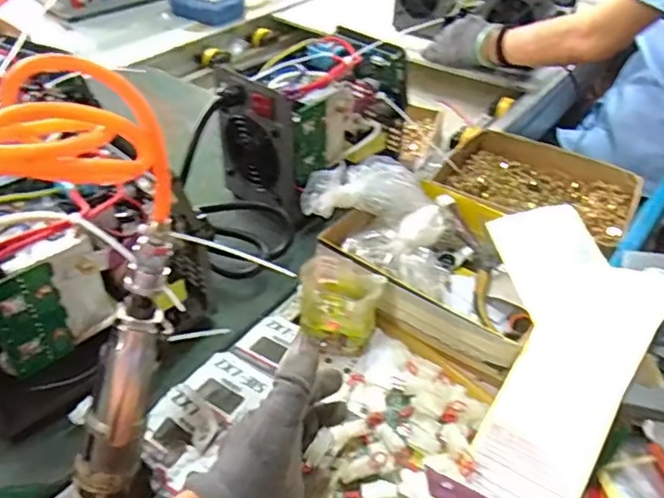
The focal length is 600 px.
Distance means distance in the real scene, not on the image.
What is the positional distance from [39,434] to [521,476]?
0.370 metres

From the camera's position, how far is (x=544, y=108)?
3.421 feet

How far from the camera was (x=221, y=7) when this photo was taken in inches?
48.69

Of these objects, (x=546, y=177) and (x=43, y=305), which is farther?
(x=546, y=177)

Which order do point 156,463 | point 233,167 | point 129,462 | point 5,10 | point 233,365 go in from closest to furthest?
point 129,462, point 156,463, point 233,365, point 233,167, point 5,10

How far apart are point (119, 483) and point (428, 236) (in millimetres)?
339

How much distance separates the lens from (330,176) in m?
0.583

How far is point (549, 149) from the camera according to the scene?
76.8cm

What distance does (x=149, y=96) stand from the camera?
0.910 meters

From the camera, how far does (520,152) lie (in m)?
0.777

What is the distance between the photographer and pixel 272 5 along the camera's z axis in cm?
132.2

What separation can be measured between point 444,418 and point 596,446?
0.373 feet

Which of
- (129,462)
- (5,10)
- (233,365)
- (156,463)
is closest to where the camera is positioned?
(129,462)

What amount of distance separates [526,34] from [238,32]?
23.60 inches

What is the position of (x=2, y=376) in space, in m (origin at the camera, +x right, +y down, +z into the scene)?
(-0.251, 0.097, 0.458)

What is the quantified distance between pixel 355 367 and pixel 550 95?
0.716 meters

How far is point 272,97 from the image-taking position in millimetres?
601

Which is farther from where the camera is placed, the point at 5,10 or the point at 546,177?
the point at 5,10

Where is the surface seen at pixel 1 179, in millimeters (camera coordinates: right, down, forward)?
(-260, -54, 472)

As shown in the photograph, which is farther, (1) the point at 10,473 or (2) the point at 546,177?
(2) the point at 546,177

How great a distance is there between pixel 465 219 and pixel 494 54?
19.72 inches

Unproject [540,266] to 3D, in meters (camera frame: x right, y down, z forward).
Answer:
(0.187, 0.016, 0.539)

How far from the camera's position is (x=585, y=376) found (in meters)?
0.447
